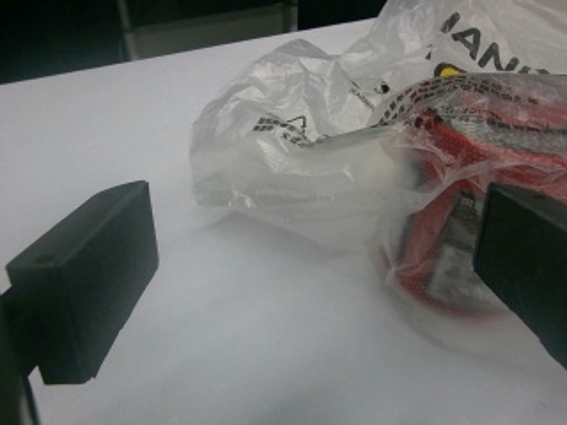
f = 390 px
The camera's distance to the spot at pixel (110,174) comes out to 23cm.
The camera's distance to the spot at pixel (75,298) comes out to 7cm.
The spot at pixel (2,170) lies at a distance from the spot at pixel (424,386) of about 26cm.
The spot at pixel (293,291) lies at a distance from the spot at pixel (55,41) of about 177cm.
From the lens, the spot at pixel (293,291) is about 16cm away.
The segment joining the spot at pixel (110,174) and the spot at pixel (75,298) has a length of 18cm.
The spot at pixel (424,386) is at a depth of 13cm.
